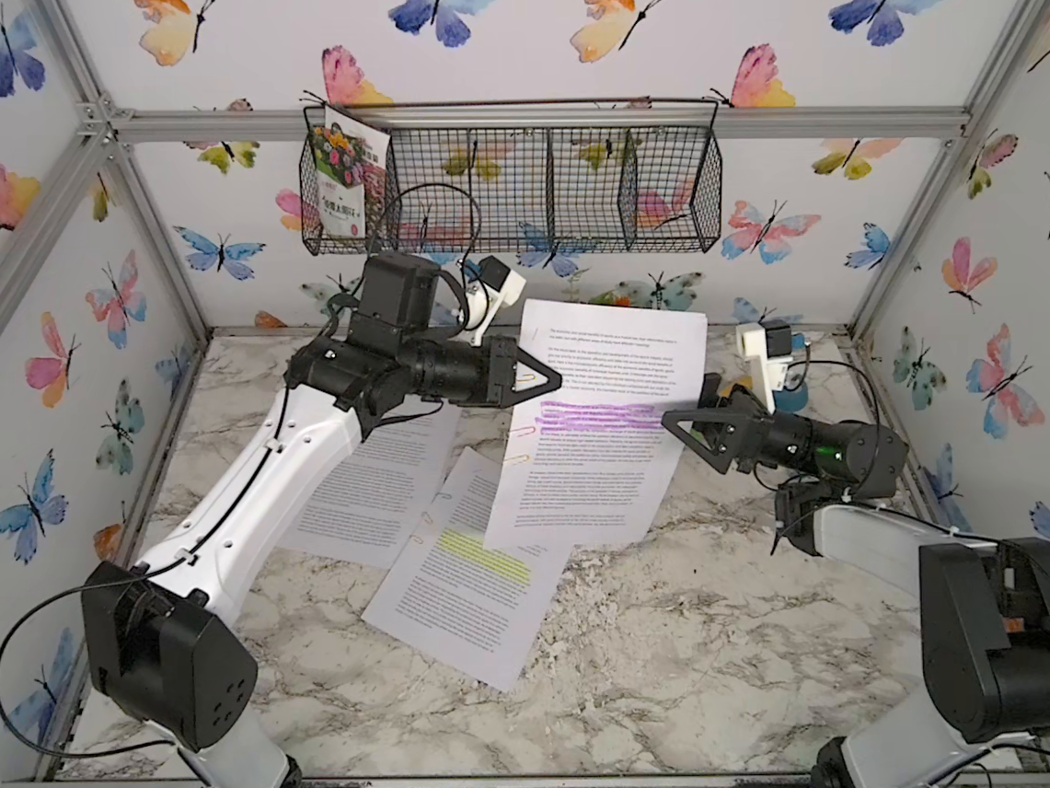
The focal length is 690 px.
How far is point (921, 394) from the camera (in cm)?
110.2
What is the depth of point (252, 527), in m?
0.473
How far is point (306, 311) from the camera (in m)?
1.239
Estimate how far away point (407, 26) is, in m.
0.879
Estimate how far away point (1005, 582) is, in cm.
51.9
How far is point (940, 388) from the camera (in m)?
1.057
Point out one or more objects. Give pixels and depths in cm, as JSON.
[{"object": "seed packet in basket", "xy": [346, 154], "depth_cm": 89.6}, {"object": "black wire basket", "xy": [581, 174], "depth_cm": 98.6}]
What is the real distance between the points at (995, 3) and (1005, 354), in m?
0.436
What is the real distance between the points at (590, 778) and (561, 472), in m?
0.353
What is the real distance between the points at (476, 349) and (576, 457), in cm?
17.5
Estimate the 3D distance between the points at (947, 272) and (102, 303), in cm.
124.2
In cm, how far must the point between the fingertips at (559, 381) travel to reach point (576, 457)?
8.9
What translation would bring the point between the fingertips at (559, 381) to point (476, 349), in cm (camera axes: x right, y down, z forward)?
-8.4, -3.0, -5.3
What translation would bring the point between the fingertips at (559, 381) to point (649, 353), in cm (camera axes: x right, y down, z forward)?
9.8, -3.0, 2.0
